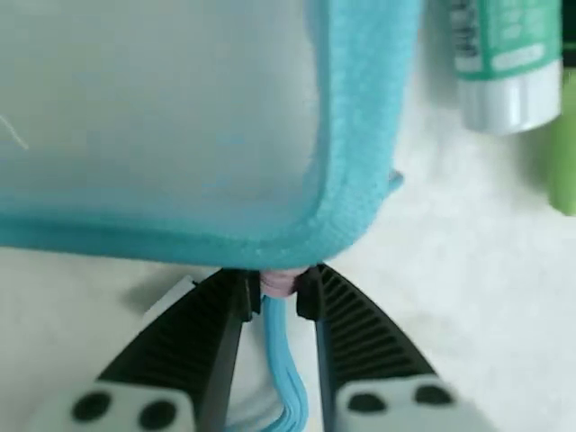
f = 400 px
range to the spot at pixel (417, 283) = 14.2 cm
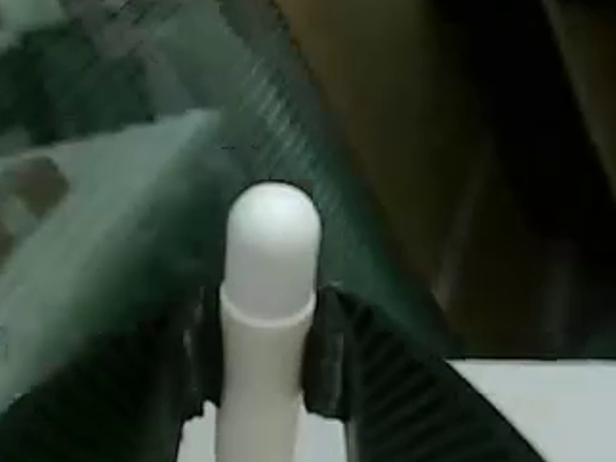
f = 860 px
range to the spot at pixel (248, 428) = 13.8 cm
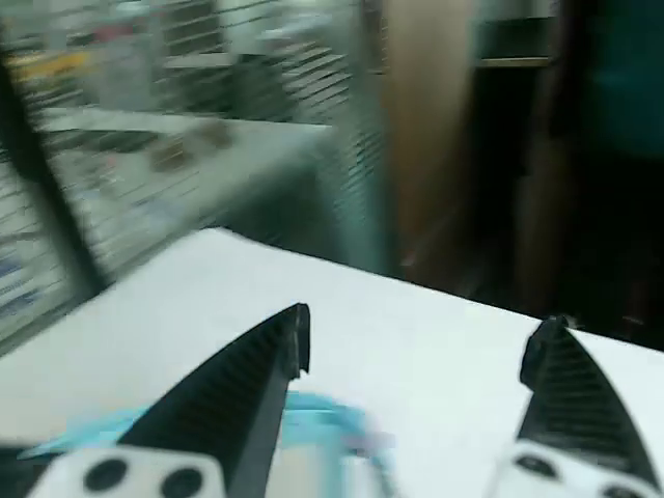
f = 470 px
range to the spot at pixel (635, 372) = 42.5 cm
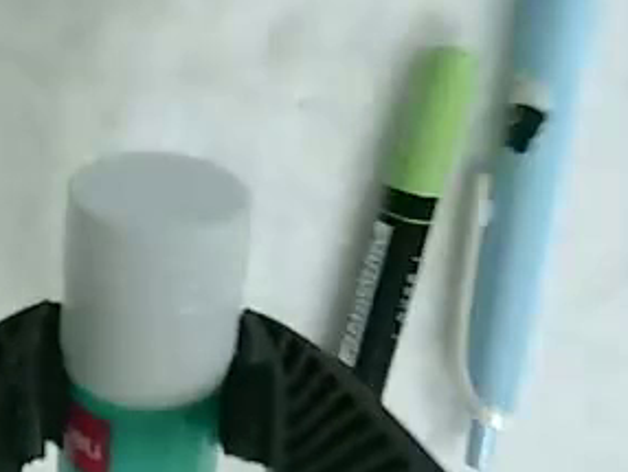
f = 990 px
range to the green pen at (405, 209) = 18.9 cm
